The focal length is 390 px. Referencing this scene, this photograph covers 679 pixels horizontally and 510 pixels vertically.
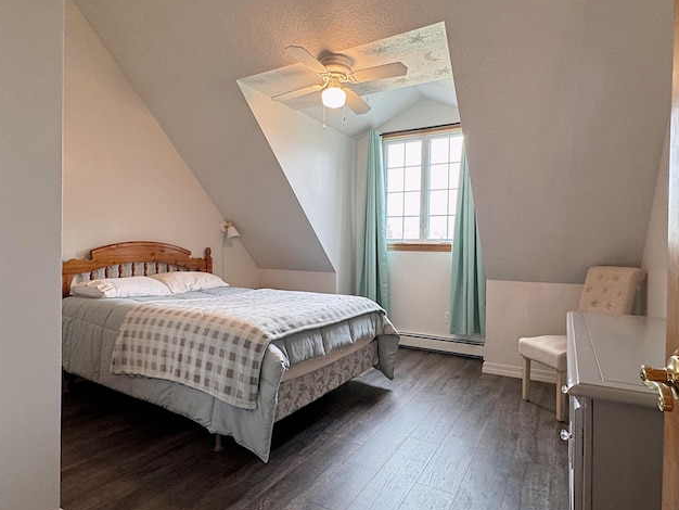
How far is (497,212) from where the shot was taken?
3.19 meters

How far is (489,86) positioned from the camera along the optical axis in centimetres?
247

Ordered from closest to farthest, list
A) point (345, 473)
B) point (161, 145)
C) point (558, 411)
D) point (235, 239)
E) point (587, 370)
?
1. point (587, 370)
2. point (345, 473)
3. point (558, 411)
4. point (161, 145)
5. point (235, 239)

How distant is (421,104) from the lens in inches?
174

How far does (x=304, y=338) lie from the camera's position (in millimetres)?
2359

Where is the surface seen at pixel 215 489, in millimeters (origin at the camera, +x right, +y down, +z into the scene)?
(-586, 1107, 1838)

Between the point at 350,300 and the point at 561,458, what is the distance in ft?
5.39

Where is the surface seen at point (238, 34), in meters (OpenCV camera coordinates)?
(-0.70, -1.53, 2.71)

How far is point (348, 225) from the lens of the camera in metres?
4.81

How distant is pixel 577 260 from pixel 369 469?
2.45 m

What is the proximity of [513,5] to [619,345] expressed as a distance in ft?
5.72

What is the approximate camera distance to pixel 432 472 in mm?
2013

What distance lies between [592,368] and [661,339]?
0.62m

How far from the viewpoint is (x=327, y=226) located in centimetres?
441

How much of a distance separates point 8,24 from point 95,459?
203 cm

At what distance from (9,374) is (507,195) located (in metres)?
3.12

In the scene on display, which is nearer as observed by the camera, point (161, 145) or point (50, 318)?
point (50, 318)

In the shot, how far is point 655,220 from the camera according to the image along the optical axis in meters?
2.63

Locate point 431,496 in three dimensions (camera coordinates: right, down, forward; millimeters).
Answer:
(428, 1127, 1818)

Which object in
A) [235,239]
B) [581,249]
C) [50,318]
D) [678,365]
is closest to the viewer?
[678,365]

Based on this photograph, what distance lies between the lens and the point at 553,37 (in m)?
2.12

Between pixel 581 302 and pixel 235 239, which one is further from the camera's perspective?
pixel 235 239
